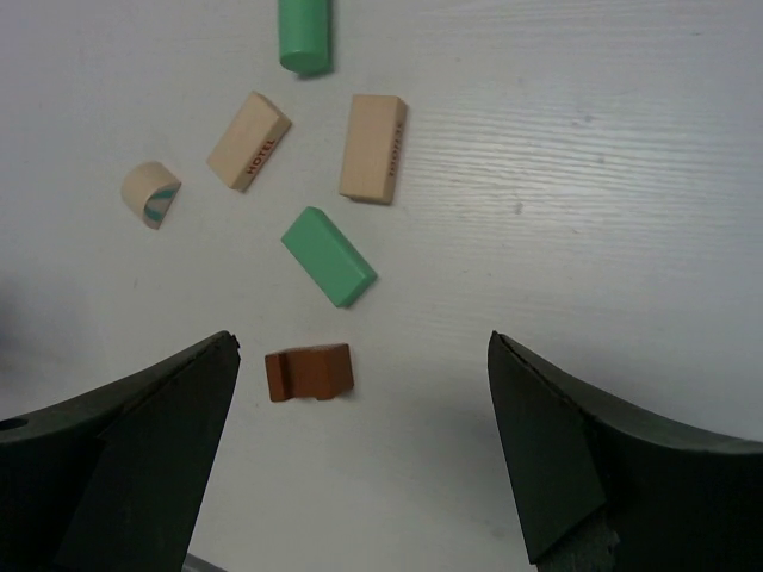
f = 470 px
[request] Would the pale tan block @ x=258, y=128 be cut away before the middle if you cropped the photo bit by bit from its right side?
[reply] no
[request] As a diptych made by cutting this image in two, which panel shows the pale tan block @ x=258, y=128, right or left?
[reply] left
